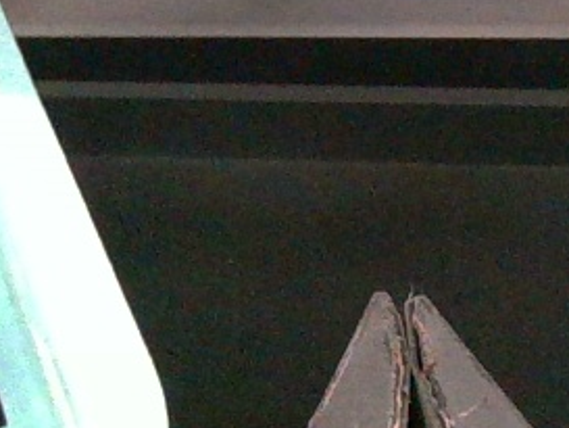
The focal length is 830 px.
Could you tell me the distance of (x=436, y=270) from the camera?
0.680 m

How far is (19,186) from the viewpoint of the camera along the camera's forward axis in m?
0.203

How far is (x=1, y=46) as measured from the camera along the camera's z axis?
0.237 m

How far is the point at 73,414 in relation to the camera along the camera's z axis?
188 millimetres

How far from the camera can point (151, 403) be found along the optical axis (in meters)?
0.171

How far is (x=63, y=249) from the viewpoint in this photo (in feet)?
0.630

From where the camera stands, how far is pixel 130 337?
18.1 centimetres

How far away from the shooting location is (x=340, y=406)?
0.079 m
